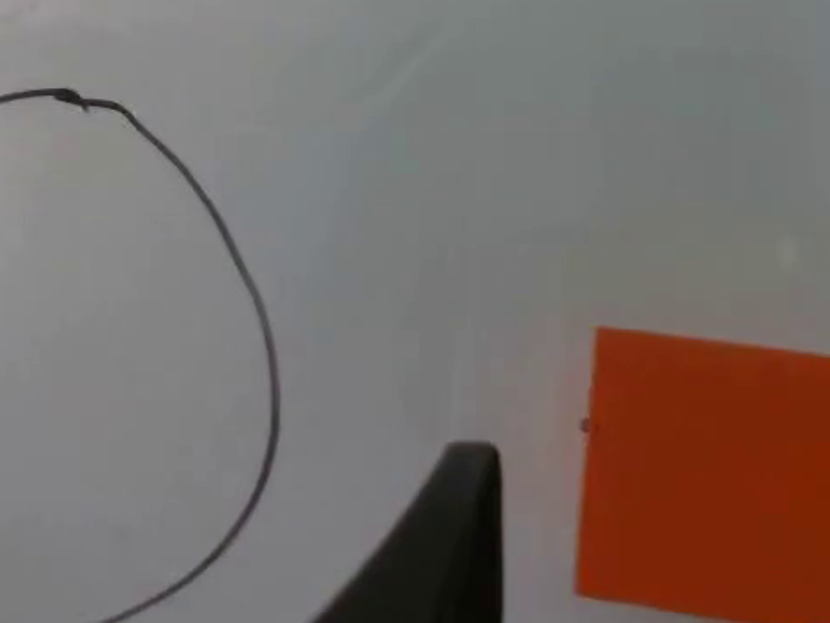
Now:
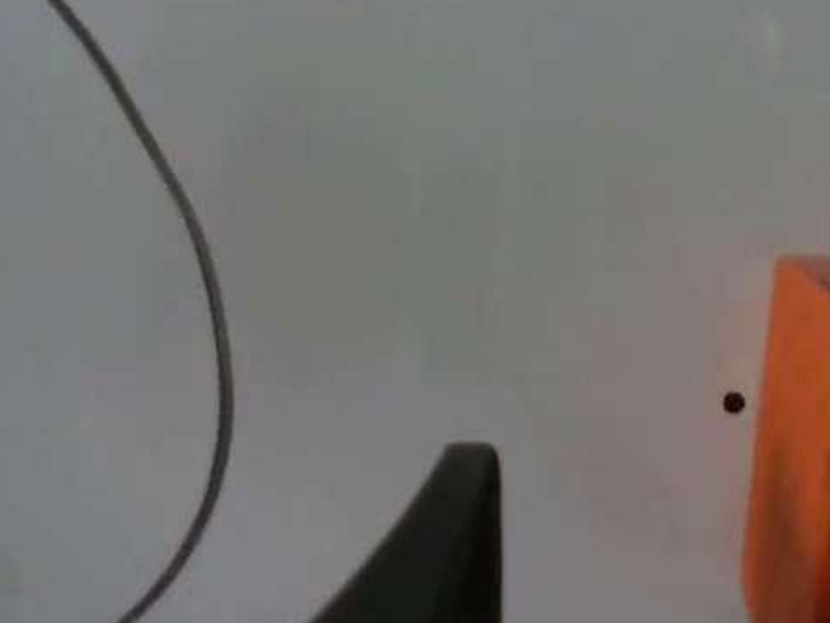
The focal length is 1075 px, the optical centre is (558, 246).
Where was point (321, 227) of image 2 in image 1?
[336, 323]
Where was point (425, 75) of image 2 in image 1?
[404, 231]
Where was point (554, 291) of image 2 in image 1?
[476, 363]
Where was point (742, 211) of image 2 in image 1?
[591, 314]
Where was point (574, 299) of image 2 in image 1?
[488, 368]
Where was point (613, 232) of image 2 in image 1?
[513, 326]
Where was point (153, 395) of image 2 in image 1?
[225, 429]
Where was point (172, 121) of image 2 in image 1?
[252, 258]
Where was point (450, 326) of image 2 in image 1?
[411, 385]
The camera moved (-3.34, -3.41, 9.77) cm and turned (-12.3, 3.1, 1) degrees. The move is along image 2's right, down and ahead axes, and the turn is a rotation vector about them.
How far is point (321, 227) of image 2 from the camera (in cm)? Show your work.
Same point in image 1: (336, 323)
Lens distortion: small
Corrected for the turn = (336, 323) rotated by (12.3, -3.1, -1) degrees = (272, 95)
Shift in y = 95 - 227 = -132 px
Pixels from centre = 95 - 246 = -151 px
Depth = (focal length × move down - pixels from centre × move ahead) / shift = (1075 × (-3.41) - (-151) × 9.77) / (-132) = (-3665.75 - (-1475.27)) / (-132) = -2190.48 / (-132) = 16.6 cm
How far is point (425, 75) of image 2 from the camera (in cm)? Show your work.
Same point in image 1: (404, 231)
Lens distortion: small
Corrected for the turn = (404, 231) rotated by (12.3, -3.1, -1) degrees = (337, -2)
Shift in x = 337 - 425 = -88 px
Pixels from centre = 337 - 558 = -221 px
Depth = (focal length × move right - pixels from centre × move ahead) / shift = (1075 × (-3.34) - (-221) × 9.77) / (-88) = (-3590.5 - (-2159.17)) / (-88) = -1431.33 / (-88) = 16.3 cm
